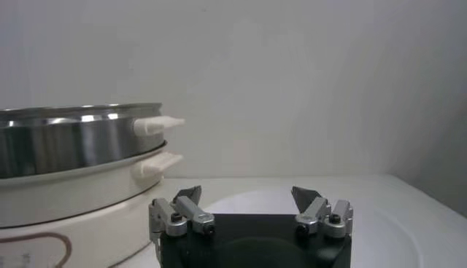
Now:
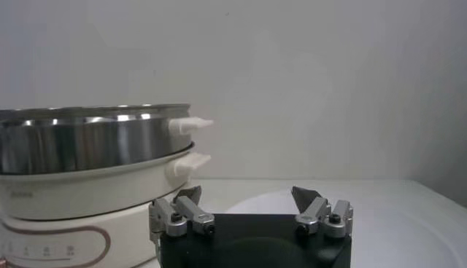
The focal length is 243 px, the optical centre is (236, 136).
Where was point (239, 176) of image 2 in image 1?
[220, 178]
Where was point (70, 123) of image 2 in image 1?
[28, 125]
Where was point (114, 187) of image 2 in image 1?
[76, 191]
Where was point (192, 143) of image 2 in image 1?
[164, 141]
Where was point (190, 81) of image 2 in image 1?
[170, 81]
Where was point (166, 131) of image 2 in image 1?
[131, 131]
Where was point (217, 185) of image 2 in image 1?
[197, 187]
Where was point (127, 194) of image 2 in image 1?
[91, 198]
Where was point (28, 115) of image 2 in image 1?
out of view
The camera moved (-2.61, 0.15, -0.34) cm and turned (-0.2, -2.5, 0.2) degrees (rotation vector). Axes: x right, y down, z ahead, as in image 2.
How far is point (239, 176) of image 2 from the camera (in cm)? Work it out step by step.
Same point in image 1: (220, 178)
Lens distortion: small
With the camera's turn undone = (220, 178) rotated by (0.2, 2.5, -0.2) degrees = (231, 177)
Shift in x = 231 - 239 = -8 px, too small to triangulate
Estimated depth ~ 72.0 cm
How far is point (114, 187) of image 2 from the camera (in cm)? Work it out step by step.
Same point in image 1: (76, 191)
Lens distortion: small
With the camera's turn undone = (76, 191) rotated by (0.2, 2.5, -0.2) degrees = (91, 189)
Shift in x = 91 - 114 = -23 px
Pixels from centre = 91 - 236 = -145 px
Depth = (focal length * move right - pixels from centre * move ahead) / shift = (243 * (-2.61) - (-145) * (-0.34)) / (-23) = (-634.23 - 49.3) / (-23) = -683.53 / (-23) = 29.7 cm
